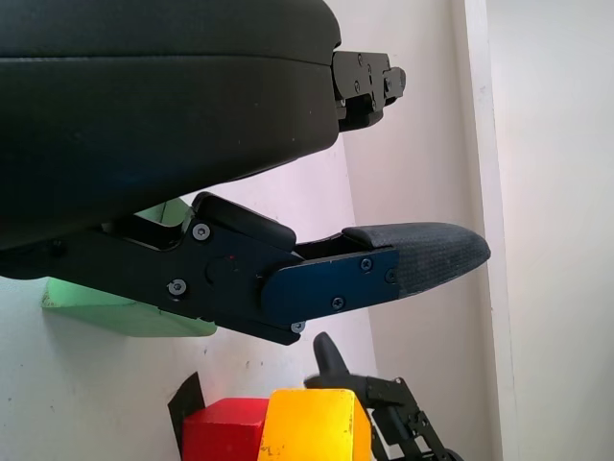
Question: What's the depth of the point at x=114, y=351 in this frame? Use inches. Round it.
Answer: About 7 inches.

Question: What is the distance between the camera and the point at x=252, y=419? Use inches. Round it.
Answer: The depth is 8 inches.

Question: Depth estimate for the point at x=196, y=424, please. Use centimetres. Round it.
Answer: It's roughly 20 centimetres from the lens.

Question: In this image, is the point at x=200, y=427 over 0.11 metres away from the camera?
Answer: Yes

